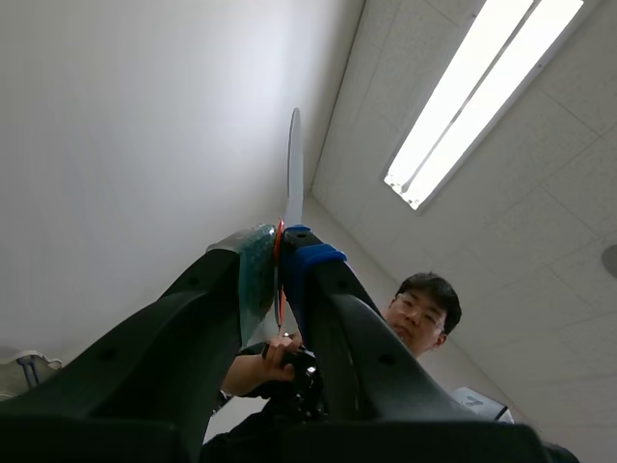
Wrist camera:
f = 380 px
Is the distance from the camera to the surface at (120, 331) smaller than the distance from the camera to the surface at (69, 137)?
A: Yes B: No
A: Yes
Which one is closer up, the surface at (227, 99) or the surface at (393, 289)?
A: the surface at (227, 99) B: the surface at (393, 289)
A: the surface at (227, 99)
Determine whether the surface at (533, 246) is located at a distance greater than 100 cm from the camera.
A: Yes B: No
A: Yes
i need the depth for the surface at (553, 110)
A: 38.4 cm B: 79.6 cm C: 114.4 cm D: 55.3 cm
C: 114.4 cm
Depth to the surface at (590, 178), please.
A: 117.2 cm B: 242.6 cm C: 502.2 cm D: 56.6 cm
A: 117.2 cm
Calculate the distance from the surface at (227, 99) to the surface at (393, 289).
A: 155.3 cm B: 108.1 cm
A: 155.3 cm
